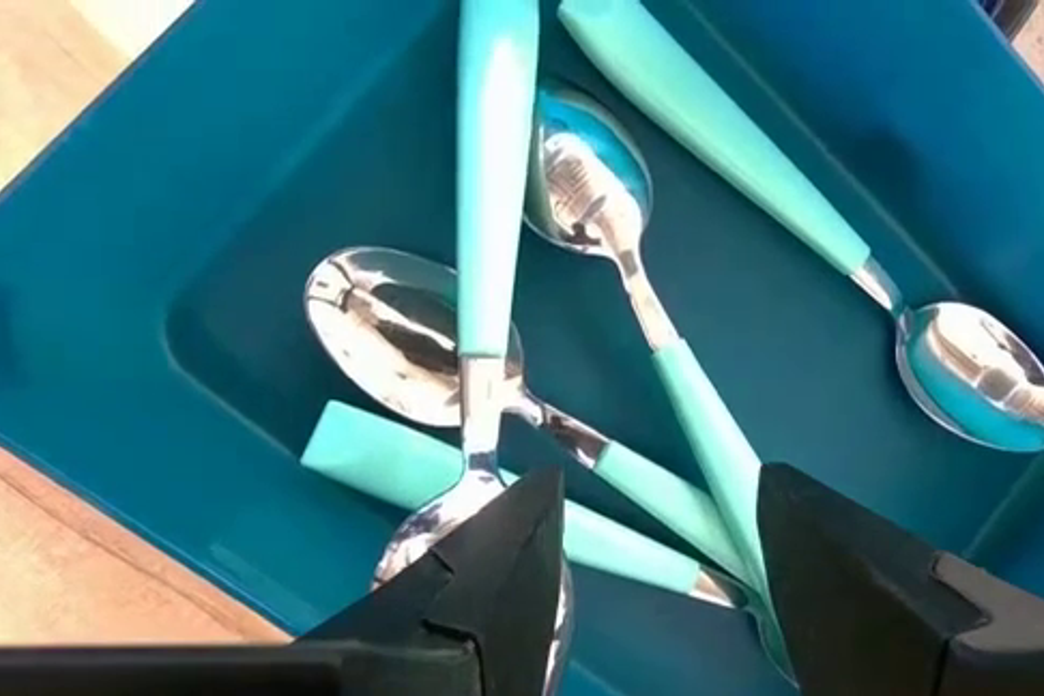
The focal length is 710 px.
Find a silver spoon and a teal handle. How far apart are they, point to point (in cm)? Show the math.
Silver spoon: pixel (383, 323), depth ≈ 16.2 cm
Teal handle: pixel (654, 74), depth ≈ 18.0 cm
Difference across the image ≈ 9.2 cm
Depth difference = 18.0 − 16.2 = 1.8 cm
Total distance = √(difference across the image² + depth difference²) = √(9.2² + 1.8²) = 9.4 cm
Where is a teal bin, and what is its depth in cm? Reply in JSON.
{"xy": [125, 355], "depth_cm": 16.4}
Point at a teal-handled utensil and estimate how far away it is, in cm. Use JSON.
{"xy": [974, 377], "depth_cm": 21.2}
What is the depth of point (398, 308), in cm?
16.4
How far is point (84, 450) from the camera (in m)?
0.123
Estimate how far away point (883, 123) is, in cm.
19.3
